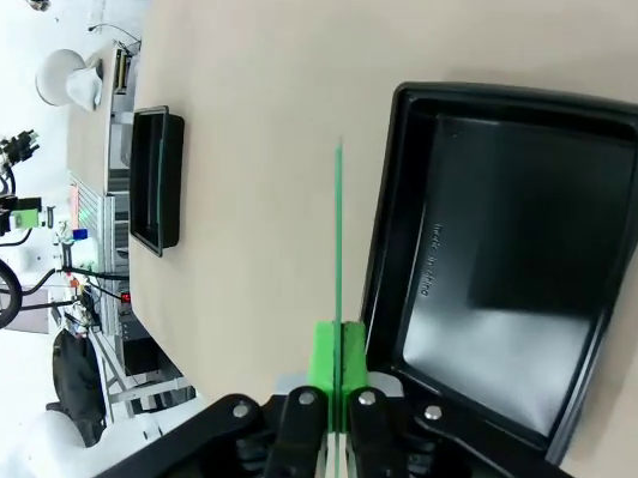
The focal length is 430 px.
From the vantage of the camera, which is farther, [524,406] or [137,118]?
[137,118]

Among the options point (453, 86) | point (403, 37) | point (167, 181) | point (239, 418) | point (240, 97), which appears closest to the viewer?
point (239, 418)

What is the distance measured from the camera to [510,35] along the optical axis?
0.642 ft

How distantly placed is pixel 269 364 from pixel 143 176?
0.360 metres

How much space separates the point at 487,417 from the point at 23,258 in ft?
5.607

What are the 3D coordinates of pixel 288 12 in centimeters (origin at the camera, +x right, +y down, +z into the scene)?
(-2.8, -19.7, 33.7)

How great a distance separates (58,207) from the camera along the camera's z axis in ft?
7.298

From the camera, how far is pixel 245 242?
411 millimetres

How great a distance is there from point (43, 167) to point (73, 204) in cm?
86.2

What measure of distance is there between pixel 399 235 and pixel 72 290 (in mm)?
2392

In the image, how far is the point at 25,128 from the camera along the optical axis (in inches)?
95.69

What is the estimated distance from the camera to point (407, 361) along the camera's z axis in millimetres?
266

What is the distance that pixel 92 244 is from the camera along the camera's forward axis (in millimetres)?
1613

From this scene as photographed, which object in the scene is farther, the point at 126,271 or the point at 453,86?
the point at 126,271

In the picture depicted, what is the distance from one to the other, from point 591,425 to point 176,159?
0.499 m

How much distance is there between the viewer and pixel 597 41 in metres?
0.160

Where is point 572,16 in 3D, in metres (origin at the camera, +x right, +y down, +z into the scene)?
(0.126, -0.111, 0.167)

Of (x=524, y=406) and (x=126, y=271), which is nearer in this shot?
(x=524, y=406)

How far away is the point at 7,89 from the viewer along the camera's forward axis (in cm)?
229.1

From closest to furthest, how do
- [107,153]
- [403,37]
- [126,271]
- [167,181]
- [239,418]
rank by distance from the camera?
1. [239,418]
2. [403,37]
3. [167,181]
4. [107,153]
5. [126,271]

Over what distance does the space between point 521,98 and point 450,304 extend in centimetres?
12.3

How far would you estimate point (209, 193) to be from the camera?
1.521 ft

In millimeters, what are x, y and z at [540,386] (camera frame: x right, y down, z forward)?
(117, 79, 198)
